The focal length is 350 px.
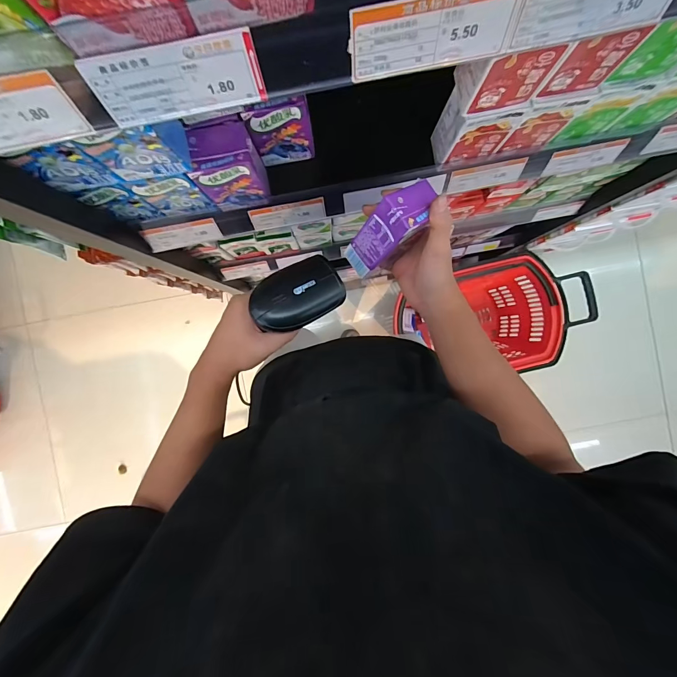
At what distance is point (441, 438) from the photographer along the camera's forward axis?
0.269 meters

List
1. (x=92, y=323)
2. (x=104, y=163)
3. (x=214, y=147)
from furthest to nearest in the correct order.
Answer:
(x=92, y=323) → (x=214, y=147) → (x=104, y=163)

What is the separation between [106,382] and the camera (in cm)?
159.8

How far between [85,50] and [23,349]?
1.786 m

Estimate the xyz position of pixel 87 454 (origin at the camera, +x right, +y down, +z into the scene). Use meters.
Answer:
(-1.107, 0.509, 1.558)

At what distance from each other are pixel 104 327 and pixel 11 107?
5.285 feet

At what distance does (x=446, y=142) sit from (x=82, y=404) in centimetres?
178.0

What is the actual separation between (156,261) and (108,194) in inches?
6.31

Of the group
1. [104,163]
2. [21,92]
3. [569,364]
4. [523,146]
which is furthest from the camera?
[569,364]

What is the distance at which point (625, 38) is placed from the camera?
27.6cm

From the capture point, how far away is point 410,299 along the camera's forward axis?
0.427 meters

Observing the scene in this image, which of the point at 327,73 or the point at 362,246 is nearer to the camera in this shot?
the point at 327,73

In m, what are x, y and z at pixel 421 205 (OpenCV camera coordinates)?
(0.082, -0.132, 0.349)

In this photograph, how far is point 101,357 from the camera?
5.177ft

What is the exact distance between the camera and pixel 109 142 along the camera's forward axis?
0.278 meters

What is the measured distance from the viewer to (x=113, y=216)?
1.351ft

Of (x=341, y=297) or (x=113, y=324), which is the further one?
(x=113, y=324)

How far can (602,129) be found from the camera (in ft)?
1.354

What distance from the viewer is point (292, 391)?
0.429 m

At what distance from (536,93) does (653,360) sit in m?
1.635

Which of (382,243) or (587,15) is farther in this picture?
(382,243)

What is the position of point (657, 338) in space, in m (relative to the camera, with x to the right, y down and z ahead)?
(1.295, -0.001, 1.435)

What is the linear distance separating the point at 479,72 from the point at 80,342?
1768 millimetres
